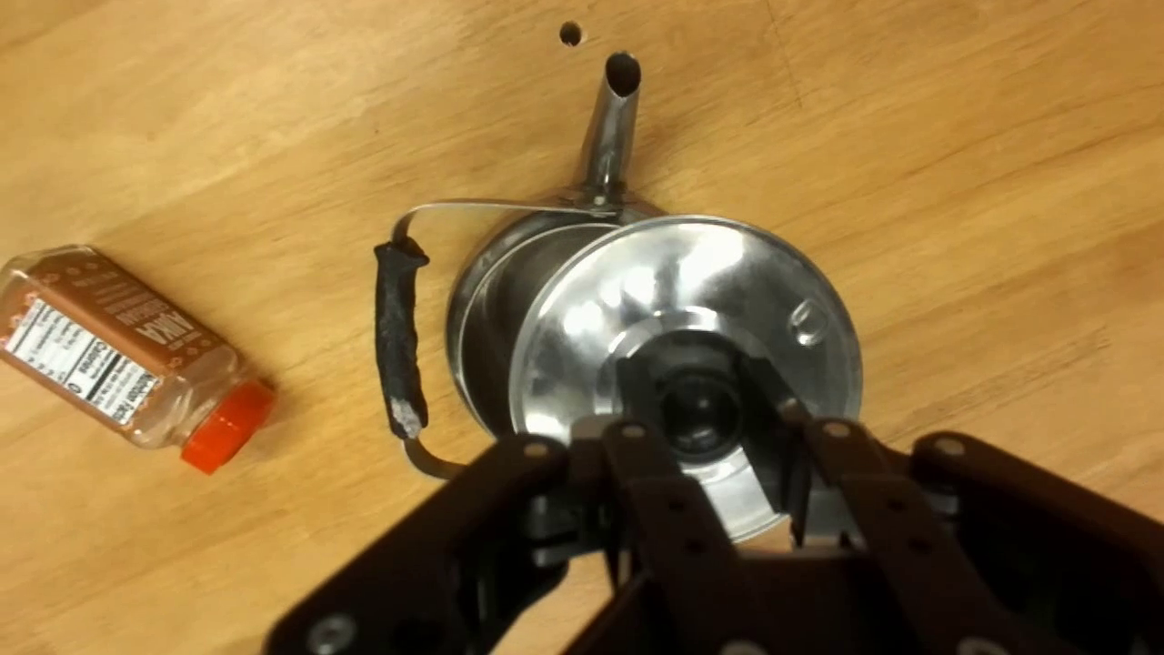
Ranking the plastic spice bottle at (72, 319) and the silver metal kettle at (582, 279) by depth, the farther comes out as the plastic spice bottle.
